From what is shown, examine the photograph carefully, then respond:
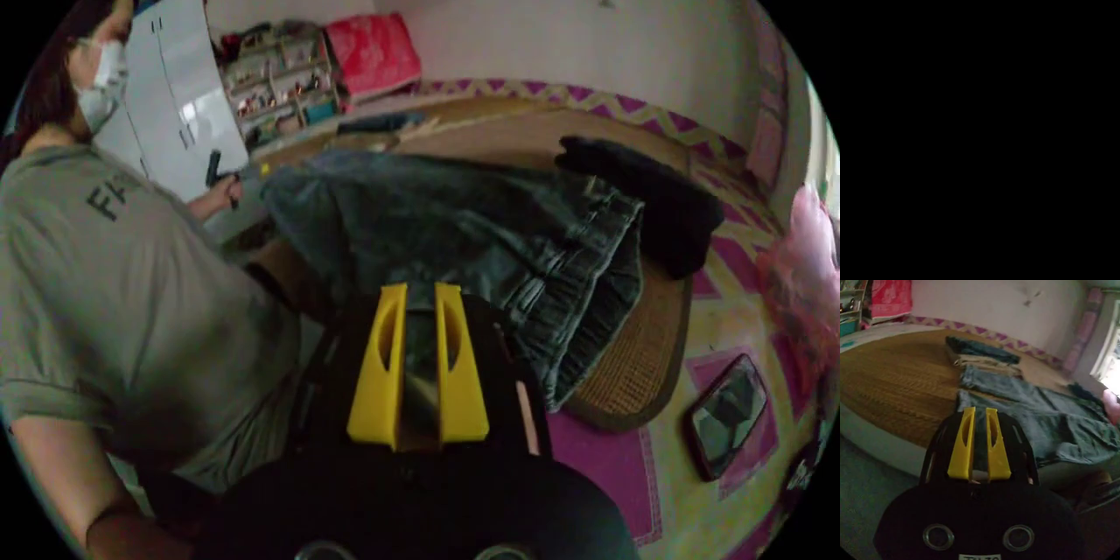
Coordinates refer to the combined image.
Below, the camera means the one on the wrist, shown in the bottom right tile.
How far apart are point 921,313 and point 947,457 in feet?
7.67

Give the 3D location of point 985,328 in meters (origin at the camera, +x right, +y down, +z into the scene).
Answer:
(0.079, -1.457, 1.459)

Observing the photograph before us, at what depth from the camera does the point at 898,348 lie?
1.388ft

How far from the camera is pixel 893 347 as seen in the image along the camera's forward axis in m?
0.43

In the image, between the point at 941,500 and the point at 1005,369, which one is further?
the point at 1005,369

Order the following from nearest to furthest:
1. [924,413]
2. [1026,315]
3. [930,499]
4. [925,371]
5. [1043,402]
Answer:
[930,499] → [924,413] → [925,371] → [1043,402] → [1026,315]

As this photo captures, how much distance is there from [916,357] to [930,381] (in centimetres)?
21.1

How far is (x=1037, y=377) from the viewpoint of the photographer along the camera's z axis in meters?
0.71

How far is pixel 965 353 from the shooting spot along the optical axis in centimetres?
43.3

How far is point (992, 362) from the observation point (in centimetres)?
49.8

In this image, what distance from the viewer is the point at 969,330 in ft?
4.88

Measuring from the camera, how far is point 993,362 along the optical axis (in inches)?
19.61

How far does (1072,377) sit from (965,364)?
201.7 centimetres

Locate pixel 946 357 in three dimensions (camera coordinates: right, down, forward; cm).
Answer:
(-15.4, -27.7, 45.4)

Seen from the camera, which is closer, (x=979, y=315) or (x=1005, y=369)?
(x=1005, y=369)

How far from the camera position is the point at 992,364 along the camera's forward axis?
1.645 ft

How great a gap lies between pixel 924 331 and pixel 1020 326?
1.47 meters
